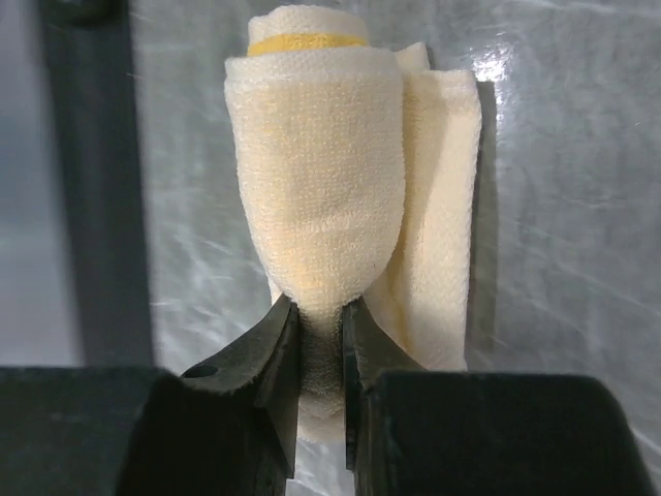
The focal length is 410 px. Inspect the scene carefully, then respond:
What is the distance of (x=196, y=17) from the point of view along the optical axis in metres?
0.198

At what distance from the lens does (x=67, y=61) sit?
0.273 m

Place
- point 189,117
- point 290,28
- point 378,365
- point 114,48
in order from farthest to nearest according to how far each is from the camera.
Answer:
point 114,48 > point 189,117 > point 290,28 > point 378,365

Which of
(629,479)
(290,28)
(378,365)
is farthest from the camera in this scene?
(290,28)

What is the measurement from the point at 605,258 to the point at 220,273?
0.175 meters

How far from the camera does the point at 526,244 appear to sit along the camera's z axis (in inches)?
4.99

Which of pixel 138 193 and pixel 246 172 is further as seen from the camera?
pixel 138 193

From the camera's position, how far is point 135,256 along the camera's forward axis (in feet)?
0.871

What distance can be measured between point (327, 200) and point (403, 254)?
3.8 centimetres

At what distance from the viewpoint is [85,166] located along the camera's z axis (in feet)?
0.920

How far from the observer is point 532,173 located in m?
0.122

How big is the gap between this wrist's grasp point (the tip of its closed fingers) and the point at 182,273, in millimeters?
126

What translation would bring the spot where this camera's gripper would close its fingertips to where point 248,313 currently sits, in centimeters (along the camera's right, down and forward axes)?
(-4.1, 1.7, 6.1)

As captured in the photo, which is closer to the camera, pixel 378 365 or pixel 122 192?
pixel 378 365

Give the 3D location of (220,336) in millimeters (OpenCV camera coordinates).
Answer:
(-66, 51, 228)

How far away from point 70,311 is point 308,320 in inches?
12.19

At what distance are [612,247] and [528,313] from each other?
0.103 feet

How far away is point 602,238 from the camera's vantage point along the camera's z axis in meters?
0.114

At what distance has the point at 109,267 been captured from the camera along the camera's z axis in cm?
28.5

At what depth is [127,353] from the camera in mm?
294

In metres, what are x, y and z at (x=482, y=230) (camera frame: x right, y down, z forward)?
(0.048, -0.005, 0.134)

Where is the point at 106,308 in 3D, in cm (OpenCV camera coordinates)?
(-17.2, 4.7, 29.9)

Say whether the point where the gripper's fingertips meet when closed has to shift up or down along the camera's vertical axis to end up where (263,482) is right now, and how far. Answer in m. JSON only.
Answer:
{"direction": "down", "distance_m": 0.025}

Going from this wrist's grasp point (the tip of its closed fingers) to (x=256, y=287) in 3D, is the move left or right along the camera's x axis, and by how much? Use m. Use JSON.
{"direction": "left", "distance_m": 0.036}

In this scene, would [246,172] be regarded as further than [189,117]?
No

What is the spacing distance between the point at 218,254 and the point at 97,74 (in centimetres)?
14.9
